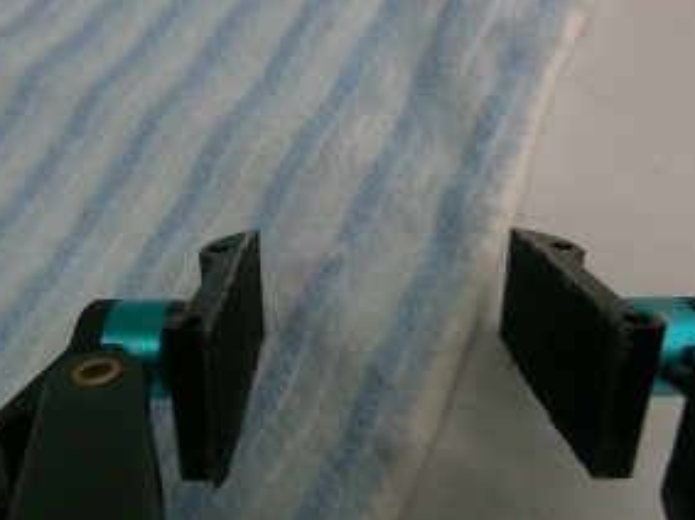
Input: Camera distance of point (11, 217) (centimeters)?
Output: Close to 12.2 centimeters.
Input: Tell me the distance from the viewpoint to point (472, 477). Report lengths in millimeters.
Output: Its depth is about 99 millimeters.
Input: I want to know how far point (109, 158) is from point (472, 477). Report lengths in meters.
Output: That's roughly 0.108 meters.
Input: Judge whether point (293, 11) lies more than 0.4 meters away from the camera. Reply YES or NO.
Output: NO
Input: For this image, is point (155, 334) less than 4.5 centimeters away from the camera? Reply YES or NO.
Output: NO
